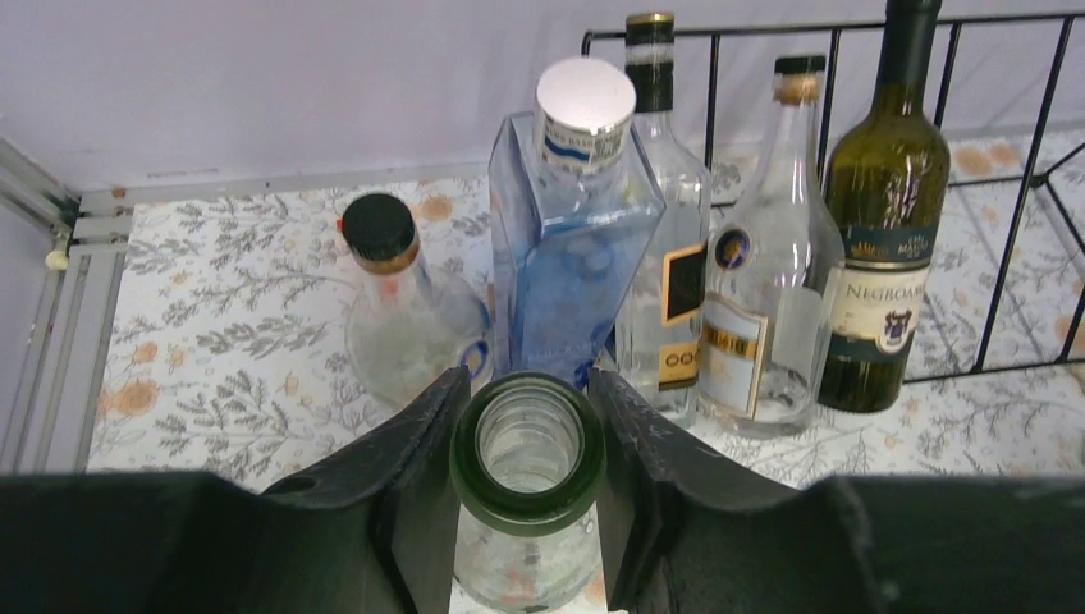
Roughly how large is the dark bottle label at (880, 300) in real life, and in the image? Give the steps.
Actual size ≈ 9.6 cm
Edge pixels: (872, 361), (890, 229)
Apparent size = √((890 - 872)² + (361 - 229)²) = 133 px
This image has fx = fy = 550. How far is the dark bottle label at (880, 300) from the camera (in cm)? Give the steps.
Depth = focal length × actual size / apparent size = 550 × 9.6 / 133 = 39.7 cm
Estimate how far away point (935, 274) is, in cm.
52.8
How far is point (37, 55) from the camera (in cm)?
39.3
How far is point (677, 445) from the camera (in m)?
0.091
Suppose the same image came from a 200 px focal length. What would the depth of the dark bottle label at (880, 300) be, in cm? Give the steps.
Depth = focal length × actual size / apparent size = 200 × 9.6 / 133 = 14.4 cm
